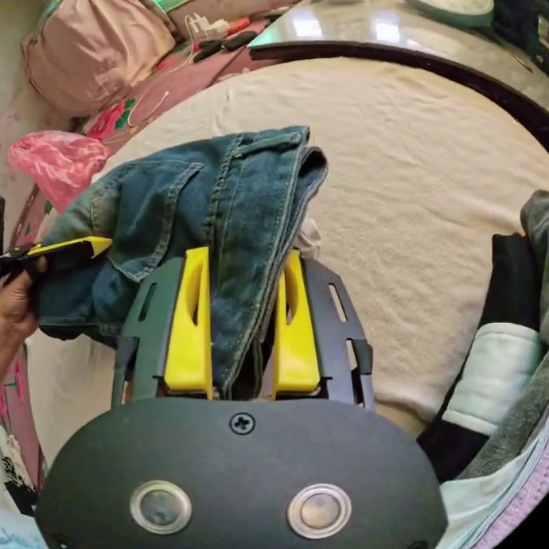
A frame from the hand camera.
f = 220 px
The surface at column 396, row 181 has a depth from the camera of 0.261 meters.
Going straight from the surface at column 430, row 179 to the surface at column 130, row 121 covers 1.101 meters.
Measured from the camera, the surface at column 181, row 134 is 0.398 meters away.
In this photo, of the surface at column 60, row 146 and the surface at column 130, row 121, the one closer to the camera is the surface at column 60, row 146.
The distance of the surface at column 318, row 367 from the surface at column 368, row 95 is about 0.441 meters.
